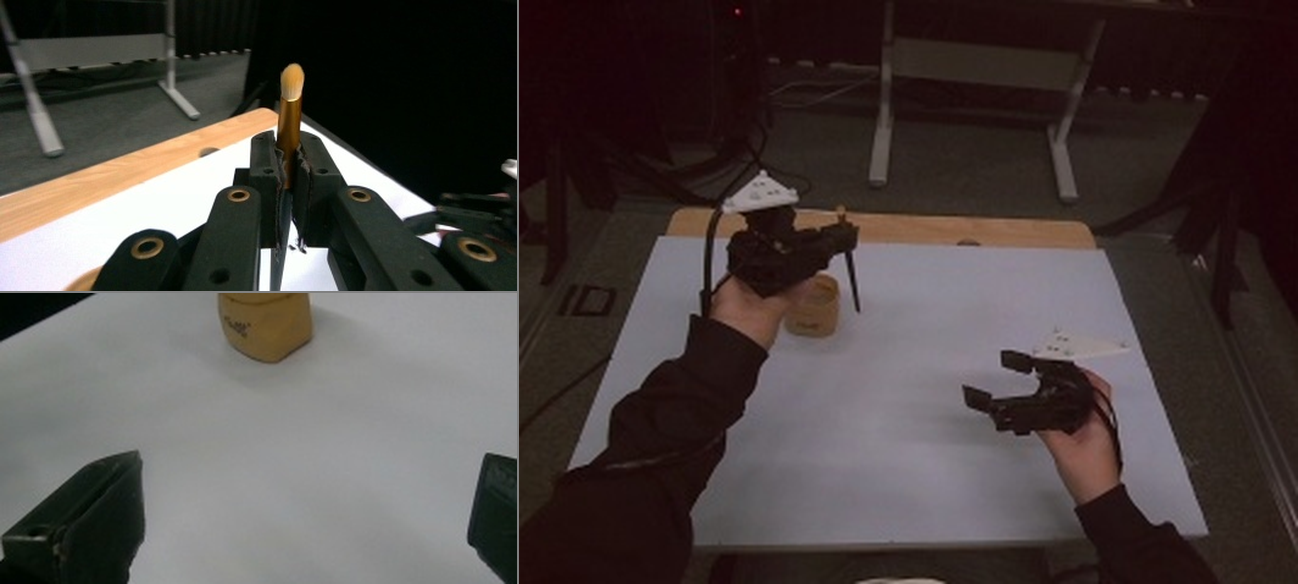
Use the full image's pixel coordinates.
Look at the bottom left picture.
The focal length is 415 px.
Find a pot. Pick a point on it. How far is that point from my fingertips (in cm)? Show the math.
Where the fingertips would meet: at (298, 480), depth ~ 11.2 cm
Pot: at (269, 299), depth ~ 31.9 cm
Ahead = object depth - fingertip depth = 31.9 - 11.2 = 20.7 cm
Right of the fingertips ~ -0.6 cm
Down from the fingertips ~ -12.7 cm
Total distance = sqrt(ahead**2 + right**2 + down**2) = sqrt(20.7**2 + (-0.6)**2 + (-12.7)**2) = 24.3 cm
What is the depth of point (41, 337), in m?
0.476
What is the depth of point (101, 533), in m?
0.075
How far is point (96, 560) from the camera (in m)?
0.073
